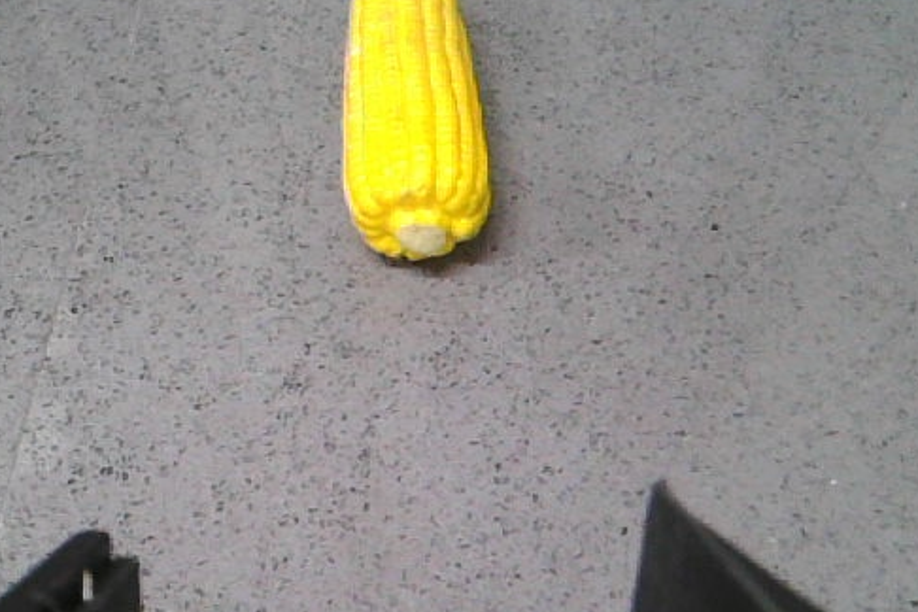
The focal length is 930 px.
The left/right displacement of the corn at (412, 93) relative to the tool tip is 12 millimeters right.
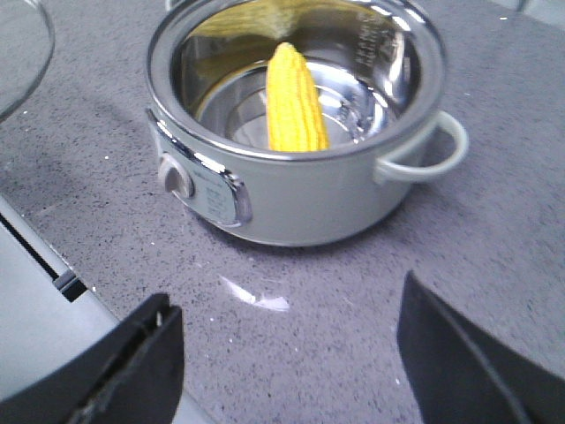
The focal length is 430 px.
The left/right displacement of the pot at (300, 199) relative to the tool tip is 11 millimeters right.
